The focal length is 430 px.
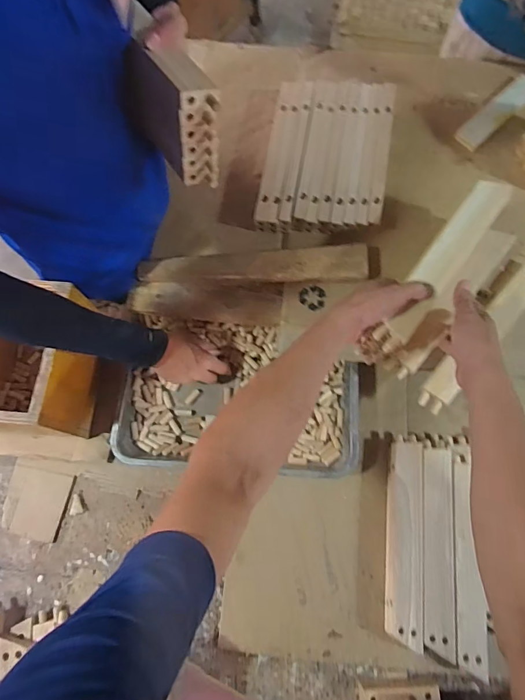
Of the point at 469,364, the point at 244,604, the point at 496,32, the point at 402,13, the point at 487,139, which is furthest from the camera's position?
the point at 402,13

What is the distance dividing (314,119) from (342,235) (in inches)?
8.50

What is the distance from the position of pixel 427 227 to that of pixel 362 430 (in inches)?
14.16

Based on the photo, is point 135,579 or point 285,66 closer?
point 135,579

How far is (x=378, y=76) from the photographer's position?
32.11 inches

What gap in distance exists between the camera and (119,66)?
465 millimetres

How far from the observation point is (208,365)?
2.265 ft

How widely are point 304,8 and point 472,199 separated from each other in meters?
1.768

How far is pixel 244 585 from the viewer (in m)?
0.655

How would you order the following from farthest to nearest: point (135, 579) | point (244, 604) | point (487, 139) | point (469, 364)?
1. point (487, 139)
2. point (244, 604)
3. point (469, 364)
4. point (135, 579)

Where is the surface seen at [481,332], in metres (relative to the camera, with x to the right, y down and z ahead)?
(0.256, -0.021, 0.501)

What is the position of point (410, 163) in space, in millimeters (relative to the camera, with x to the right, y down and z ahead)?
(277, -350, 805)

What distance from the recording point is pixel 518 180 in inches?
30.22

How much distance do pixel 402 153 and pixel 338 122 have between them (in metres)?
0.145

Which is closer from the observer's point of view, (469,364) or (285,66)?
(469,364)

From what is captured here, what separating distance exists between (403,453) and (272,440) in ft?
1.123

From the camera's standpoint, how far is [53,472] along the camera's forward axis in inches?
27.50

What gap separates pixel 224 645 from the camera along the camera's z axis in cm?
63.0

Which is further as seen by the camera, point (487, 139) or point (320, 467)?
point (487, 139)

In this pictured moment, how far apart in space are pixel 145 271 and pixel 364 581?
599 millimetres

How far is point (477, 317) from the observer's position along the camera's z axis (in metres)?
0.514

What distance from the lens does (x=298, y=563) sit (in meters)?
0.666

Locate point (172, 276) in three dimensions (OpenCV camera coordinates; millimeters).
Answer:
(-150, -122, 712)
